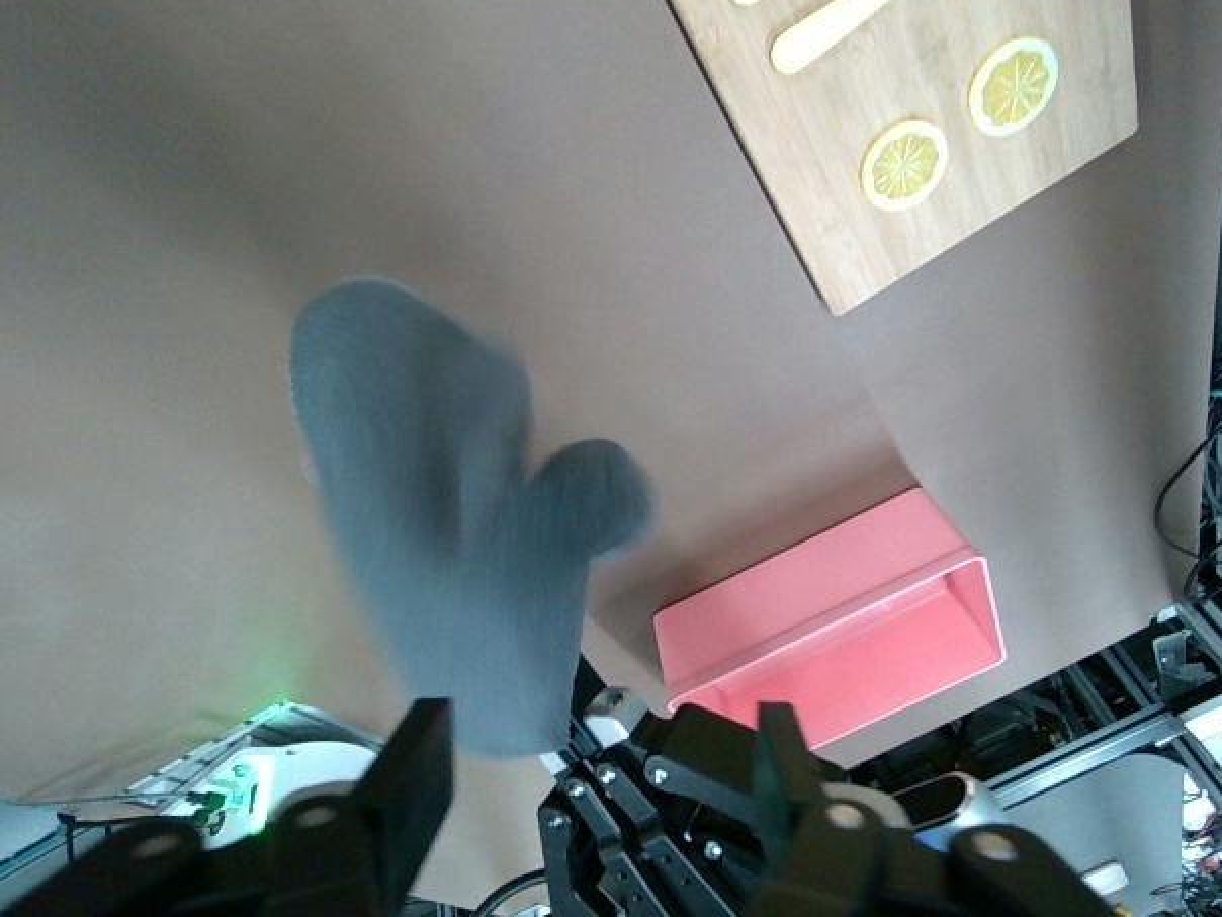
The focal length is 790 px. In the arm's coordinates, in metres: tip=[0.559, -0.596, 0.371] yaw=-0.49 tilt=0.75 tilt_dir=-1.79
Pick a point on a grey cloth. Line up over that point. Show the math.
Grey cloth: at (466, 551)
Where the gripper would land: (461, 69)
Offset right in the picture ~ -0.031 m
Offset up in the picture ~ -0.064 m
Picture right, in the arm's axes = (cos(yaw), sin(yaw)) = (cos(-0.49), sin(-0.49)) = (0.882, -0.471)
Picture up, in the arm's axes = (-sin(yaw), cos(yaw)) = (0.471, 0.882)
Move = offset right * picture right + offset up * picture up = -0.031 * (0.882, -0.471) + (-0.064) * (0.471, 0.882) = (-0.057, -0.042) m
Goal = tip + move = (0.559, -0.596) + (-0.057, -0.042) = (0.502, -0.638) m
Distance to move = sqrt((-0.057)**2 + (-0.042)**2) = 0.071 m
Already lined up (within 0.02 m)? 0.071 >= 0.02, so no
